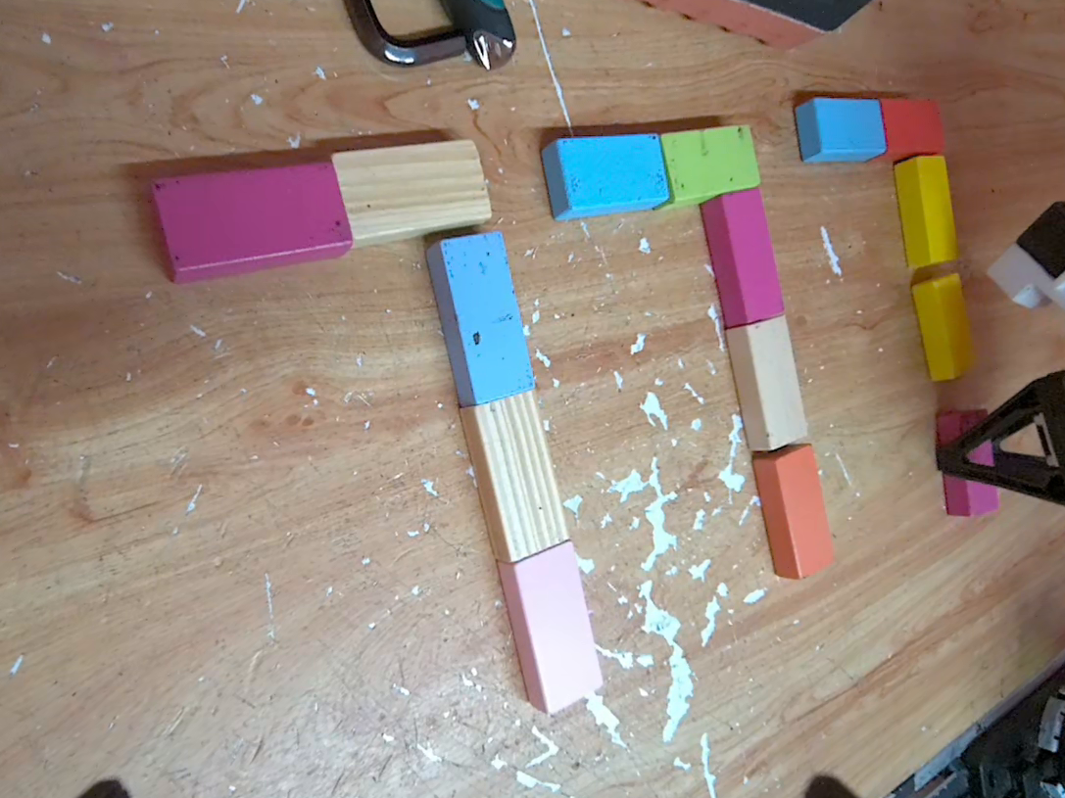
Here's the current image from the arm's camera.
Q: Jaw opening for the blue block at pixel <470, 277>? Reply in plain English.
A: 31 mm or so.
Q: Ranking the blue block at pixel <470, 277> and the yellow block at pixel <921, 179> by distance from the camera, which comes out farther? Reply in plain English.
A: The yellow block, I'd say.
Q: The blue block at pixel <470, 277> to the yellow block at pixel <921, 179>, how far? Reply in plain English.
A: Straight line: 319 mm.
